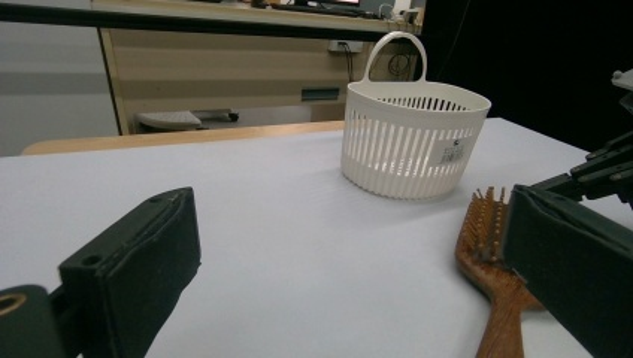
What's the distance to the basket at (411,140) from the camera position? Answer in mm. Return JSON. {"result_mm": 309}
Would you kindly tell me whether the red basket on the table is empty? The basket on the table is actually white rather than red, and I can't see clearly whether it is empty.
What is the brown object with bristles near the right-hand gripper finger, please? It is a hairbrush that looks like it is made of wood.
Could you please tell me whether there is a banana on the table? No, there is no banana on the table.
